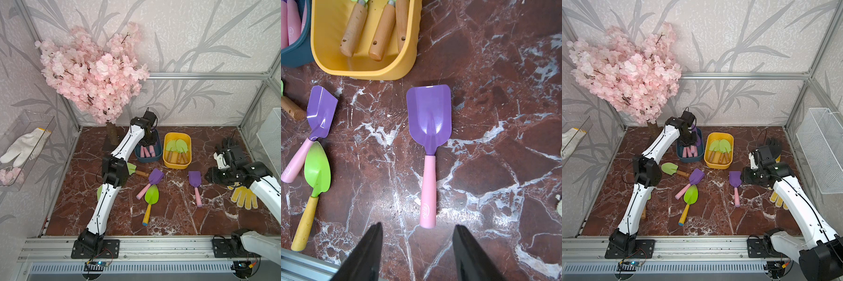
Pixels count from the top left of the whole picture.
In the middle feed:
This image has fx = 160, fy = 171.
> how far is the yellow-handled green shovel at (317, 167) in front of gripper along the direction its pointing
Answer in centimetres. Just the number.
21.1
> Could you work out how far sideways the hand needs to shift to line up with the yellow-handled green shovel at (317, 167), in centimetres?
left 21.2
